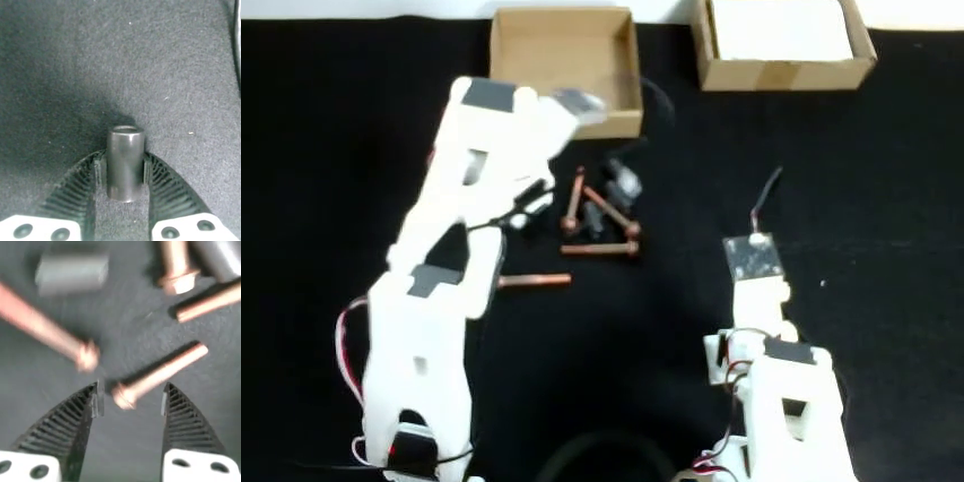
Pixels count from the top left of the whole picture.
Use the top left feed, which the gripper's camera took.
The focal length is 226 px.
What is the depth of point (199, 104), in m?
0.12
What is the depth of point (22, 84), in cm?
11.7
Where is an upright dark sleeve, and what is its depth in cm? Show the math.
Position in the image: (126, 163)
Edge pixels: (125, 125), (125, 202)
Size in the image = 202 - 125 = 77 px
True size ≈ 3.9 cm
Distance from the camera = focal length * true size / size in the image = 226 * 3.9 / 77 = 11.4 cm
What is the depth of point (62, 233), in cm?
7.3
